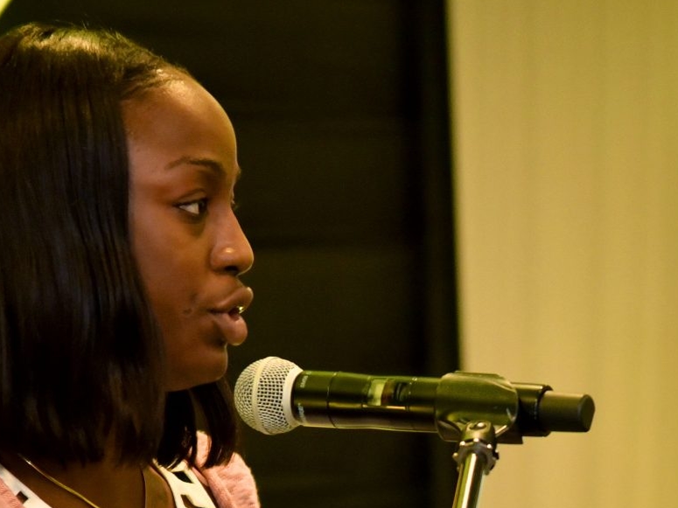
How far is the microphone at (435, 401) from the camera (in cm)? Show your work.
Edges: (235, 394), (593, 408)
Real size parallel to the image plane: about 21.6 cm
Size in pixels = sqrt((593 - 235)^2 + (408 - 394)^2) = 358 px
Focal length: about 3940 px
Distance = focal length * real size / size in pixels = 3940 * 21.6 / 358 = 237.7 cm
